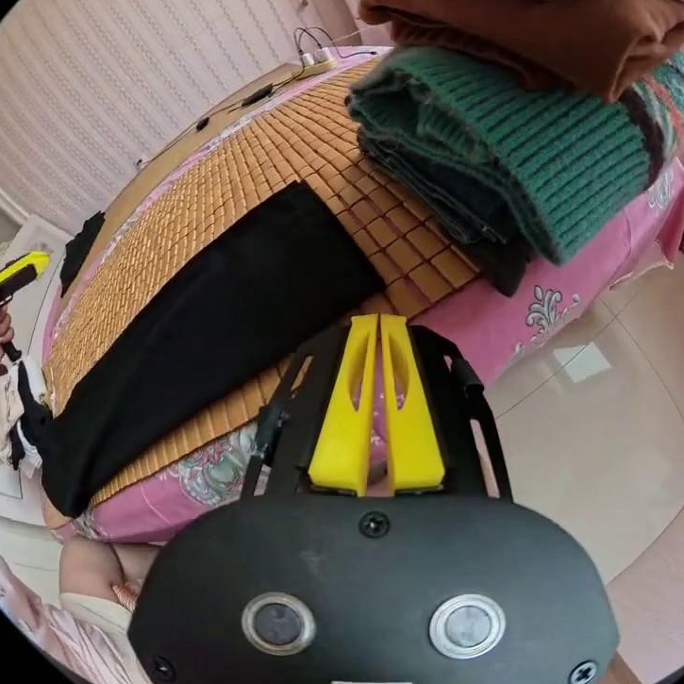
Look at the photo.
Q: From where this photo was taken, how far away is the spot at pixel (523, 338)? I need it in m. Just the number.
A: 0.226
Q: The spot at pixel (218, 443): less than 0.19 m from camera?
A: no
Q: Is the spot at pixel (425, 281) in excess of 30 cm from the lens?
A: no
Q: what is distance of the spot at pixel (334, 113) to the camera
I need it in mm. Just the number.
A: 470
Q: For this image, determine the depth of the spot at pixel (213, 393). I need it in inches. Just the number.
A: 11.7
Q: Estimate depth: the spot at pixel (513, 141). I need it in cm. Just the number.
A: 10.3
